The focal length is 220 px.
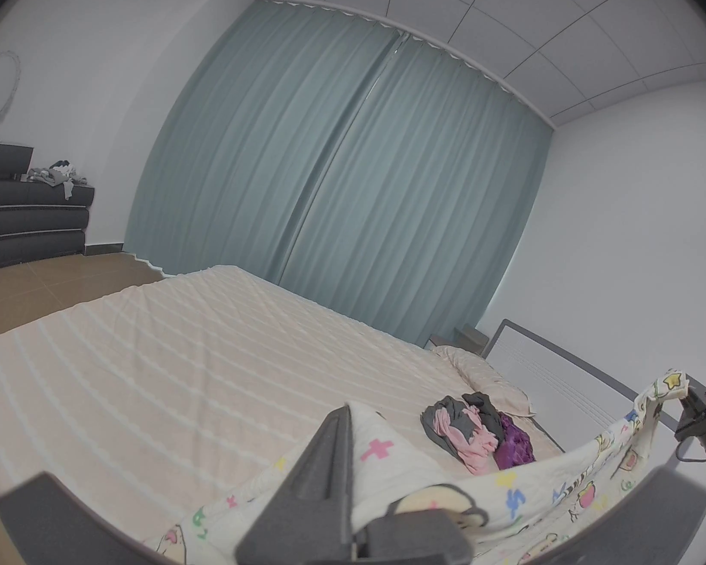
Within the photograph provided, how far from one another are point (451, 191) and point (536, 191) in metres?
0.945

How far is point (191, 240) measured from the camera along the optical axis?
1.553 metres

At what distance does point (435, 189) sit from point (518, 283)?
1.006 meters

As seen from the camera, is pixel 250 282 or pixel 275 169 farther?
pixel 275 169

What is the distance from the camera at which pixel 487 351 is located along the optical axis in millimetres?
1531

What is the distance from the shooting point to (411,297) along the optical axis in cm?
172.8

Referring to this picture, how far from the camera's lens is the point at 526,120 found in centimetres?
152.6

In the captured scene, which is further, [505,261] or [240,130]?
[505,261]

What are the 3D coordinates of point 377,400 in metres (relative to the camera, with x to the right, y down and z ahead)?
(0.080, 0.385, 0.667)

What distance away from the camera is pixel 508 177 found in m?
1.615

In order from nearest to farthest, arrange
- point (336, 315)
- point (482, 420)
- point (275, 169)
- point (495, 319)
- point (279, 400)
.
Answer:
point (279, 400) → point (482, 420) → point (336, 315) → point (275, 169) → point (495, 319)

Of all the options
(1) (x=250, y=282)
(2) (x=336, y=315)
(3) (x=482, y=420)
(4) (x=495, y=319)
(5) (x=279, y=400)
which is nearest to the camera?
(5) (x=279, y=400)

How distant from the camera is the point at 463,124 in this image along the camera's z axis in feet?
5.010

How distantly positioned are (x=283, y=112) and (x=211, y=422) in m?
1.938

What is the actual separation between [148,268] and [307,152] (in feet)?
5.719

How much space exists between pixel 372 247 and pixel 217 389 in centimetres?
139.9

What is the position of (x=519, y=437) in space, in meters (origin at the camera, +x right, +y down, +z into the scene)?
(0.614, 0.555, 0.583)

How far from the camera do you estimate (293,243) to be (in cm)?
160.7

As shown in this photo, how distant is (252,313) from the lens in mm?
864

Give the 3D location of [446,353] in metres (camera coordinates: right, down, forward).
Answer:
(0.645, 0.482, 1.424)

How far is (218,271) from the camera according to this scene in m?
1.115

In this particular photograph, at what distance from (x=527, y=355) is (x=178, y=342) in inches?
69.91

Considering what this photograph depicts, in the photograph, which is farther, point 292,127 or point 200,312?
point 292,127
